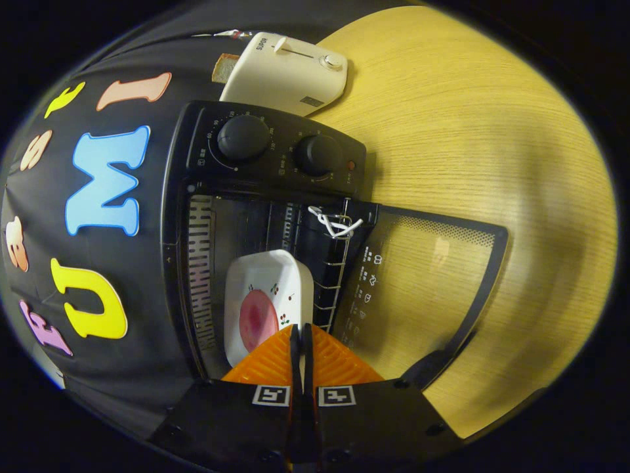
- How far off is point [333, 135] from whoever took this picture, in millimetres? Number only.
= 164
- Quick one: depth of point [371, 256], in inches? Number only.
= 8.0
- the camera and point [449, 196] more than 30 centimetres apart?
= no
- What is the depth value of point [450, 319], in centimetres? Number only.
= 14.0
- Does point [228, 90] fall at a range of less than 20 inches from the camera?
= yes
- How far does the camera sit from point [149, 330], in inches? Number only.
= 19.0
